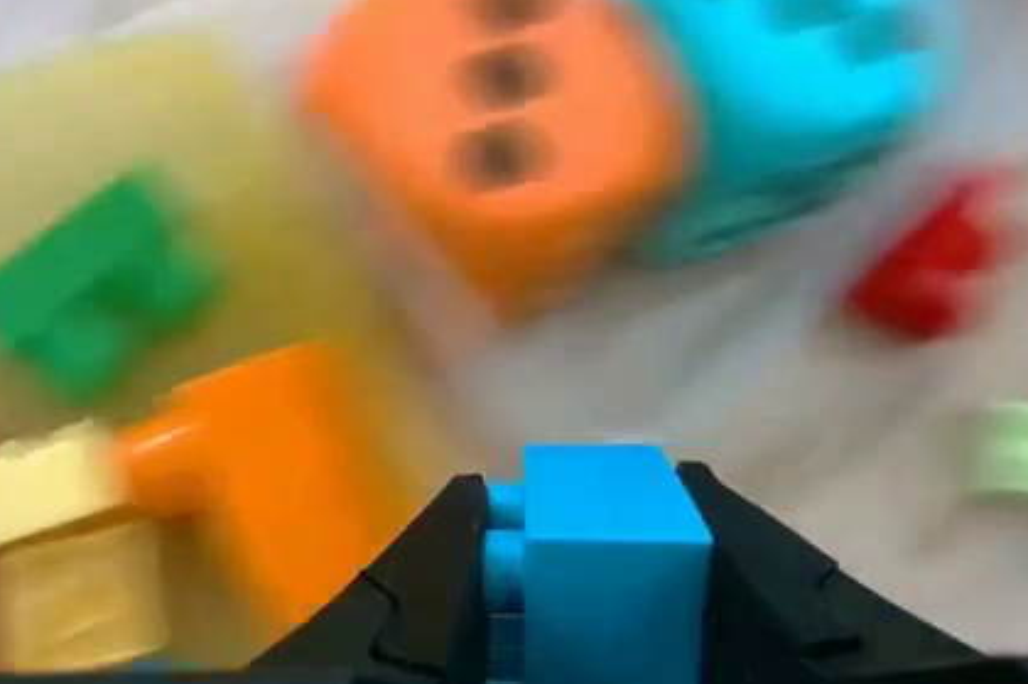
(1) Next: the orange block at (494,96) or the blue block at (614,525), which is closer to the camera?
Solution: the blue block
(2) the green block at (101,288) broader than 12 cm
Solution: no
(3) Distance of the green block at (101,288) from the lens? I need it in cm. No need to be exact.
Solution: 21 cm
